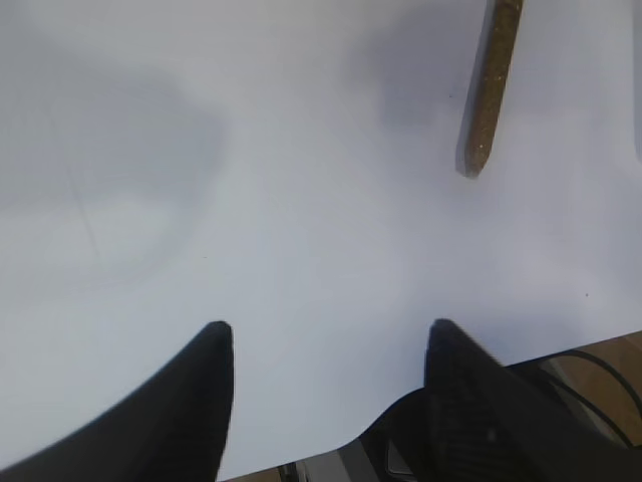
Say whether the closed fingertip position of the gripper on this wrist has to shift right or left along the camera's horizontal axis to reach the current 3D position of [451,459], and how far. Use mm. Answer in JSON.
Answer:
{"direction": "right", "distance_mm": 24}

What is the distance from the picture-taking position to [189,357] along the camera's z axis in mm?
97

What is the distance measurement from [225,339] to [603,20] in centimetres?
30.1

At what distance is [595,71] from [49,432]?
1.224 feet

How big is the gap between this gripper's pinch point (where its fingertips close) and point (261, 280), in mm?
164

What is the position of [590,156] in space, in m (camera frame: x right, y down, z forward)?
(0.165, -0.042, 0.305)

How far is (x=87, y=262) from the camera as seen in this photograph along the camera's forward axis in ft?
0.859

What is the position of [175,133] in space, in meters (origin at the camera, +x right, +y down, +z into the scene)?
(-0.077, -0.048, 0.260)

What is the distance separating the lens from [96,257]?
0.861 feet

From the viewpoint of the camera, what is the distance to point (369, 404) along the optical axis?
30.5cm

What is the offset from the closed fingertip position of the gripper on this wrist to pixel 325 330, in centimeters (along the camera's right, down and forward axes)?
(0.0, 3.1, 17.1)

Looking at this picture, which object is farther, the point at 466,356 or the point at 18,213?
the point at 18,213

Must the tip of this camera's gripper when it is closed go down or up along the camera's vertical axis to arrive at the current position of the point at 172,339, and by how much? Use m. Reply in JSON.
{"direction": "down", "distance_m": 0.032}

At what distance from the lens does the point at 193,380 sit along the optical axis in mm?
89

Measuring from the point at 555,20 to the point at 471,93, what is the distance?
6.5cm

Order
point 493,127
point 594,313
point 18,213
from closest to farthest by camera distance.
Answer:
point 18,213 → point 493,127 → point 594,313

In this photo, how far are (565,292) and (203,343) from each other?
28.0 centimetres

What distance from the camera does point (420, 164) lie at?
0.286 metres

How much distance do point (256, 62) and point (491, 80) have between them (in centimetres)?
13.0

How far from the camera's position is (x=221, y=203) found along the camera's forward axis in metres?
0.269

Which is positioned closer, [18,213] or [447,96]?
[18,213]

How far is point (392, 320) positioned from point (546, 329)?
0.103 meters

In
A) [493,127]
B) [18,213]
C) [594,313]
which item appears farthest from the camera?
[594,313]

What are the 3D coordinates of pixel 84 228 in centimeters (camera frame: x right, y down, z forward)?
(-12.3, 0.2, 25.9)

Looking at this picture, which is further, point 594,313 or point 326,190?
point 594,313

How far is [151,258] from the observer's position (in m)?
0.267

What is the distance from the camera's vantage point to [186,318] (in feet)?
0.905
